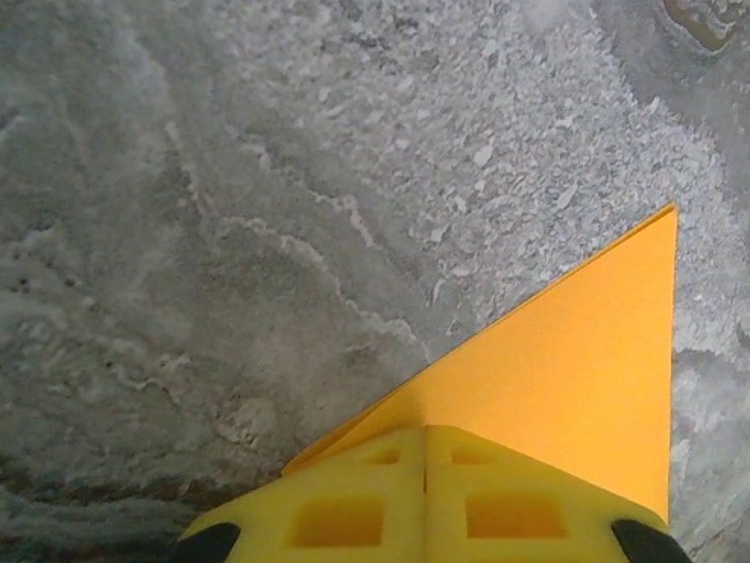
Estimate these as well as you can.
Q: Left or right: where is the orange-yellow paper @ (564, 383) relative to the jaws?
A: Right.
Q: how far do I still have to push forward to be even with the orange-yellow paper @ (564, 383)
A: 0.026 metres.
